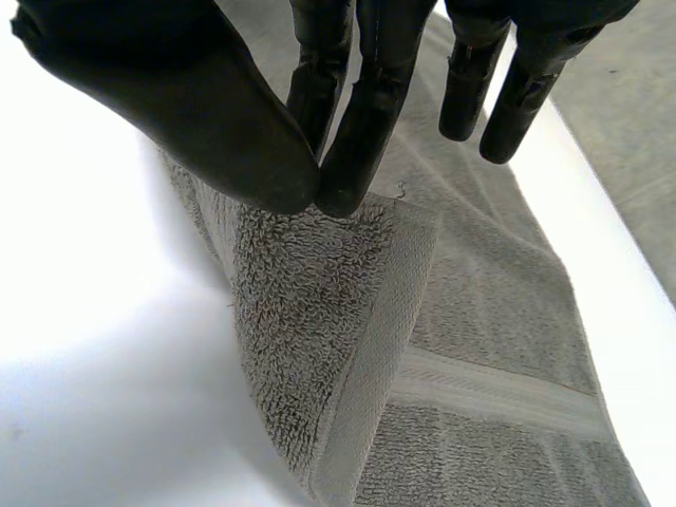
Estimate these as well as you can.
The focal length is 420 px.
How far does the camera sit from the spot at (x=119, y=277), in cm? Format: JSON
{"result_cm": 18.5}
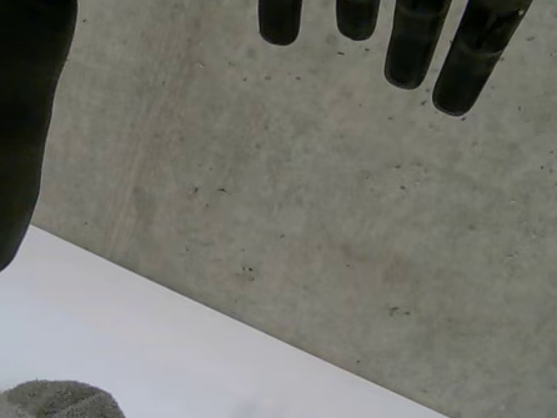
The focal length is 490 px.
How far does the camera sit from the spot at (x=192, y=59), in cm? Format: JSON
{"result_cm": 66.5}
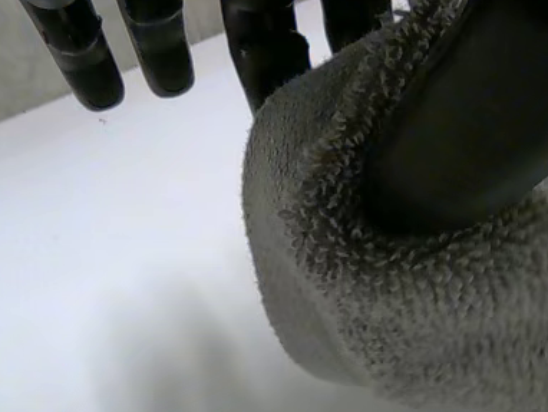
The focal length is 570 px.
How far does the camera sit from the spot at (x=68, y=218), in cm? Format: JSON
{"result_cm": 40.2}
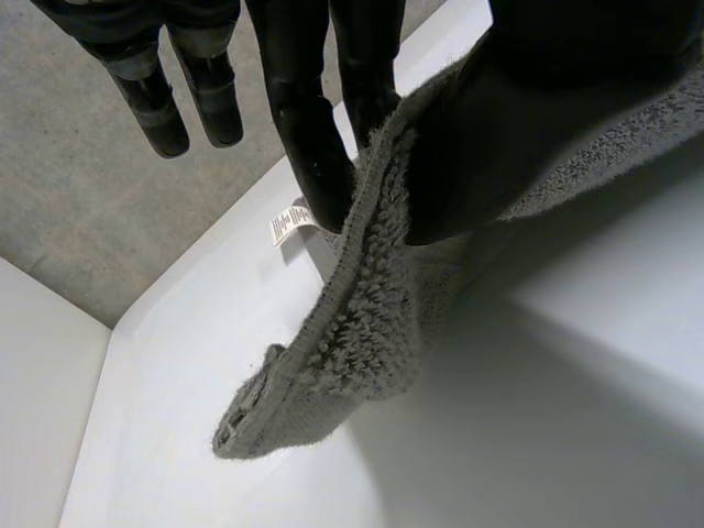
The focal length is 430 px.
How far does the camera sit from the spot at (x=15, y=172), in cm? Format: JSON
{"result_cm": 57.8}
